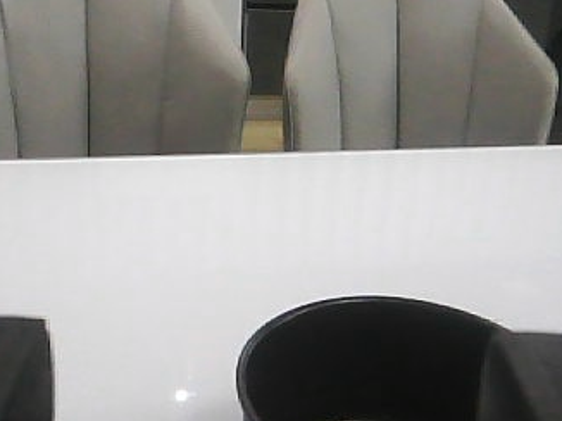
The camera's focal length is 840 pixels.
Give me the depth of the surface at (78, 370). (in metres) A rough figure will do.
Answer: Its depth is about 0.57 m.
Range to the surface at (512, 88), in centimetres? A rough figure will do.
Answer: Roughly 142 cm from the viewpoint.
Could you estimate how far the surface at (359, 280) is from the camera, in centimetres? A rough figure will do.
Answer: 71 cm from the camera.
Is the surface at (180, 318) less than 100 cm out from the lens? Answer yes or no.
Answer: yes
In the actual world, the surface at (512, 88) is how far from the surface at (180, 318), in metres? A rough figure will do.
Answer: It's about 0.95 m.
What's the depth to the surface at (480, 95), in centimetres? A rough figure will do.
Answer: 145 cm or so.
